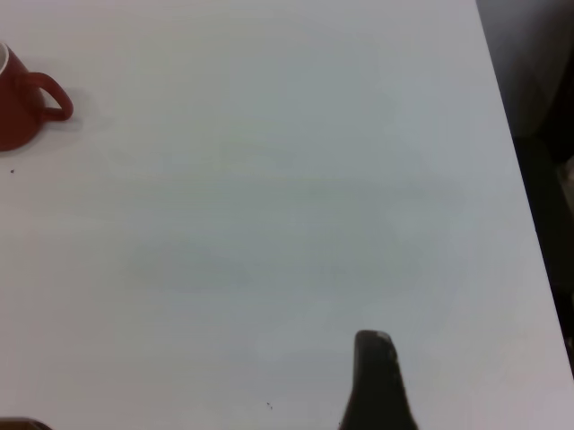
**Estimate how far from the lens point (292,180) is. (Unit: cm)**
55.6 centimeters

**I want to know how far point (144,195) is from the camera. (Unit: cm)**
54.8 centimeters

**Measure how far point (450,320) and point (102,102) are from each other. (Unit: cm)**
42.8 centimeters

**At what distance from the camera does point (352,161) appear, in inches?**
22.3 inches

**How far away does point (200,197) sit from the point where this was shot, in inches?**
21.5 inches

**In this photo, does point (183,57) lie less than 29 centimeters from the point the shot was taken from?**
nope

